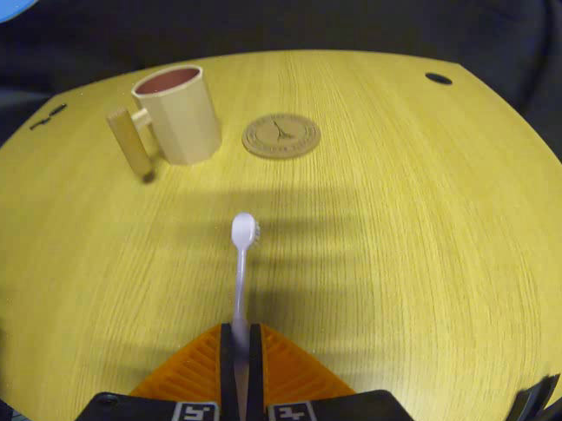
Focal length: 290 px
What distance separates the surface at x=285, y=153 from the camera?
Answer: approximately 28.5 cm
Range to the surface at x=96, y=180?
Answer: approximately 28.6 cm
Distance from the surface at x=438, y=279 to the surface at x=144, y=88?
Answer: approximately 34.1 cm
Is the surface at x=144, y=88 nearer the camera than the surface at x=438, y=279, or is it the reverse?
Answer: the surface at x=438, y=279
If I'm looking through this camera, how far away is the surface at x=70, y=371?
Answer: approximately 14.0 cm
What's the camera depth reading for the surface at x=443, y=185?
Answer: approximately 24.9 cm
